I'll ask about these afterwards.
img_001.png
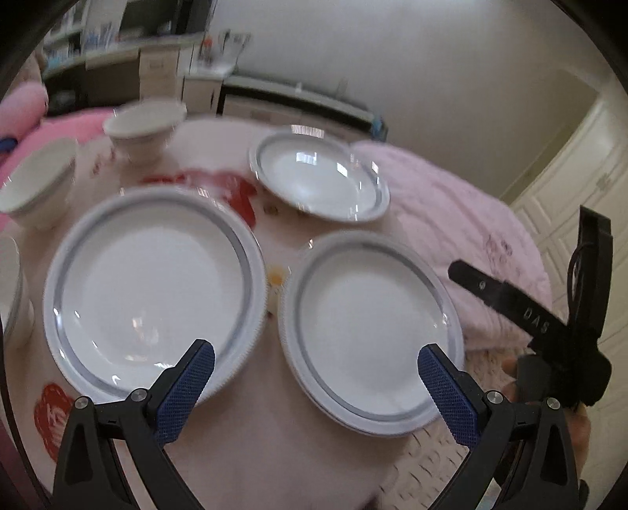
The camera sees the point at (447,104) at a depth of 1.805 m.
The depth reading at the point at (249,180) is 0.269 m.
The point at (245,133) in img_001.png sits 0.317 m from the camera.
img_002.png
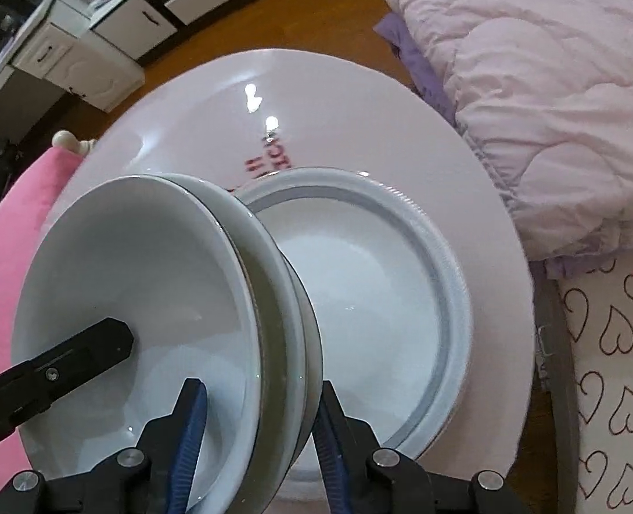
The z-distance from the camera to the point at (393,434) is 0.171 m.
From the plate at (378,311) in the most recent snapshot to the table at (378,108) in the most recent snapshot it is 0.157 m.
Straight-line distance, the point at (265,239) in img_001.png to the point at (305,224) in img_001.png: 0.050 m.
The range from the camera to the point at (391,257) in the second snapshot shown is 0.209 m.
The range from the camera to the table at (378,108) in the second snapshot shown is 0.260 m.
